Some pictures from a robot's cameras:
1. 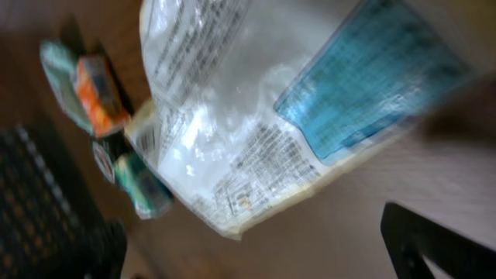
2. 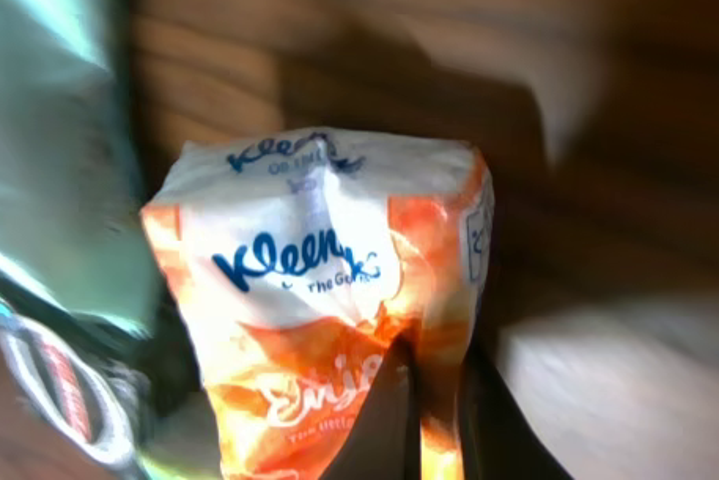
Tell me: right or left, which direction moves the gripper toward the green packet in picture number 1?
left
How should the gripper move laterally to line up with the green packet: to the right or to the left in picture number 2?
left
